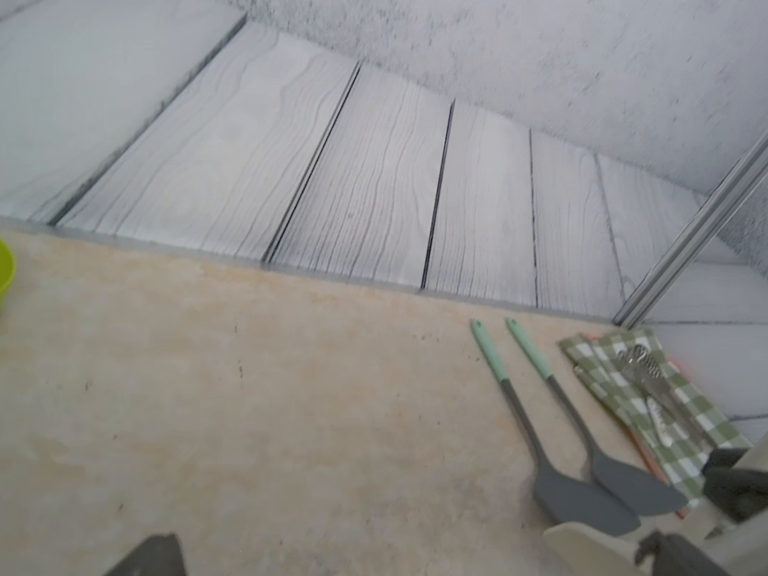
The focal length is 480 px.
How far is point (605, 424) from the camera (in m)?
0.634
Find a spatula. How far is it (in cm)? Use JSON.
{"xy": [572, 500], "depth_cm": 49.2}
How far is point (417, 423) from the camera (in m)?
0.502
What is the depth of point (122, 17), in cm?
42.1
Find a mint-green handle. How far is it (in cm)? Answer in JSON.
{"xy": [514, 327], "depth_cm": 70.6}
